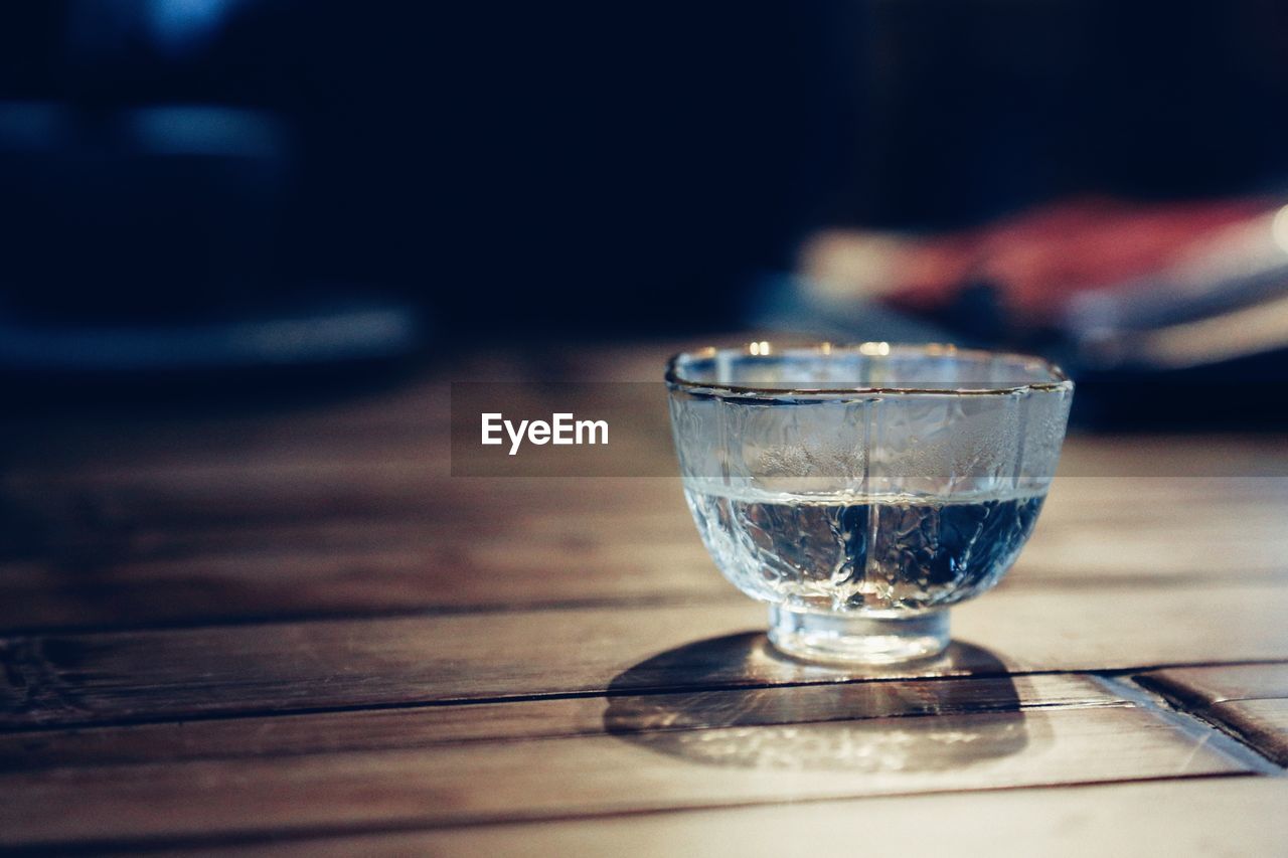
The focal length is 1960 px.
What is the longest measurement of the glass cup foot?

0.030 m.

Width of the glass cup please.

0.060 m.

